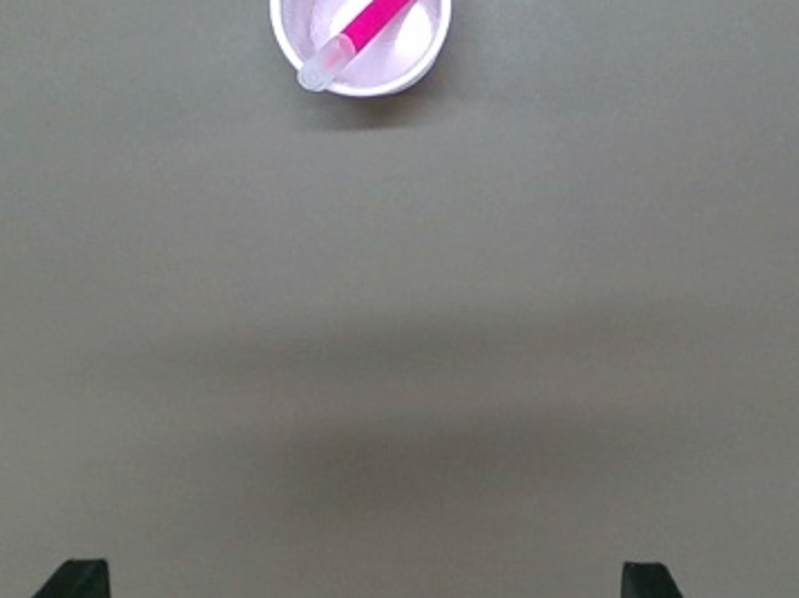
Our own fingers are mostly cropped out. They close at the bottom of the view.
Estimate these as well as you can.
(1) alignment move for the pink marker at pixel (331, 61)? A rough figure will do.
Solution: left: 4 cm / up: 13 cm
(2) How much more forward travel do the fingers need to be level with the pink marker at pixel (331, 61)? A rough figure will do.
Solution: approx. 27 cm
